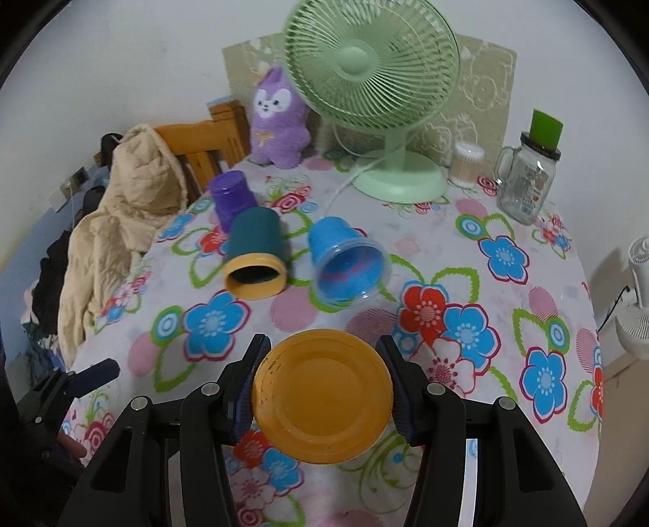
- Say which is nearer to the lens: the surface at x=368, y=214 or the surface at x=264, y=177.
= surface at x=368, y=214
- Camera distance of the surface at x=267, y=462? (in m) No need to be exact. Digits only.
= 0.16
- hey which is further back, the surface at x=265, y=478 or the surface at x=445, y=289
= surface at x=445, y=289
- What's the depth of the surface at x=515, y=148 in this frame? (in m) No need to be exact. Digits only.
= 0.27
- The surface at x=301, y=88: less than 0.5 m from camera?
= yes
- how far is the surface at x=368, y=214 from the surface at x=267, y=462 in real life
(in m) No need to be exact. Digits only.
= 0.33
- Give the 3D distance separating the surface at x=445, y=289 and the surface at x=265, y=478. (in m) No need to be exact. Digits only.
= 0.26
